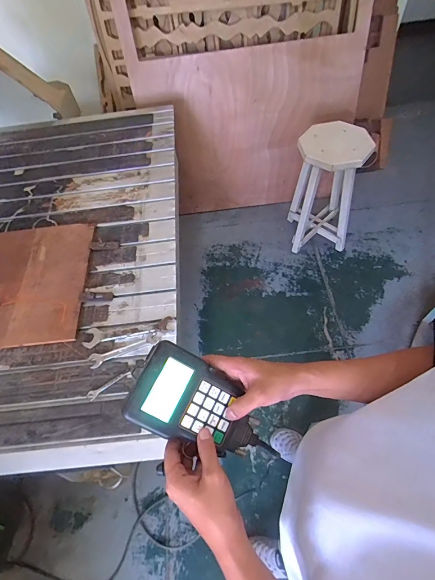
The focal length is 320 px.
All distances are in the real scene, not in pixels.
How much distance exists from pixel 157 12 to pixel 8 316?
1.628 metres

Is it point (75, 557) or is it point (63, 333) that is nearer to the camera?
point (63, 333)

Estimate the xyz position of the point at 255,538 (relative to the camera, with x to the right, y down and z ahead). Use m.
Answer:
(0.142, 0.920, 1.178)

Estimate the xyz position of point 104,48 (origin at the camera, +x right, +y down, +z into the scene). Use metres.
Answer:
(-0.595, -1.278, 1.683)

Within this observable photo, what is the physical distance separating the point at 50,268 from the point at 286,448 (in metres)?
1.142

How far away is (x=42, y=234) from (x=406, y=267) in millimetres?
1828

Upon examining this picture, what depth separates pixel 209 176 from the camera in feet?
6.521

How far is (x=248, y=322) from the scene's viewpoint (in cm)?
169.2

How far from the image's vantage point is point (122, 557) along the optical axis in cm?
122.9

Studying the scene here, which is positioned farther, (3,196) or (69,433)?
(3,196)

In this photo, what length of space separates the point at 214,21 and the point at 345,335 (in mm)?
1722

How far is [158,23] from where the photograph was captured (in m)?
1.615

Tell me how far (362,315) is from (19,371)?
153.2cm

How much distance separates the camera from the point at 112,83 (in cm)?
179.4

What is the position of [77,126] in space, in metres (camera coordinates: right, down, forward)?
(-0.677, -0.791, 1.537)

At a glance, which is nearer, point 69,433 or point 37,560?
point 69,433

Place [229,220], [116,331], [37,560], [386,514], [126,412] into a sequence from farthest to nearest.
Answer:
[229,220] > [37,560] > [116,331] > [126,412] > [386,514]

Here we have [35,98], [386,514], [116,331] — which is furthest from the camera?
[35,98]

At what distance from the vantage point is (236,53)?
1.530 metres

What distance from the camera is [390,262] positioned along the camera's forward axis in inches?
72.49

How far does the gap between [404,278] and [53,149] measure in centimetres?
190.5

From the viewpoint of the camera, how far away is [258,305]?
174.4cm

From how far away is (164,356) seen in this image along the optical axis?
414mm
